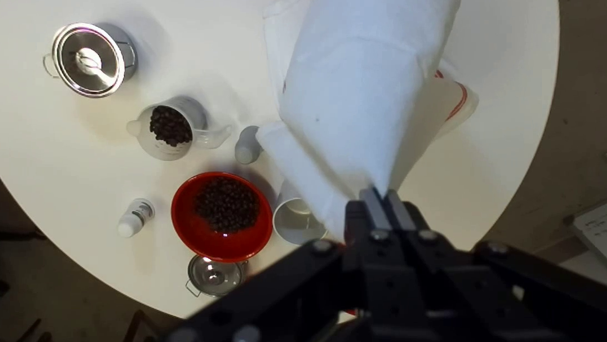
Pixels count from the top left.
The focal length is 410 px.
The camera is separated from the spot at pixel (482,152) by 25 inches.
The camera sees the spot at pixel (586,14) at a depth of 48 inches.
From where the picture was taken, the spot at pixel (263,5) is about 22 inches away.
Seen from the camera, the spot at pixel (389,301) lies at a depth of 4 inches.
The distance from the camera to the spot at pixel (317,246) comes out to 5 inches.
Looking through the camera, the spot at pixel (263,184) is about 26 inches away.
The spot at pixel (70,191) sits 28 inches from the camera.
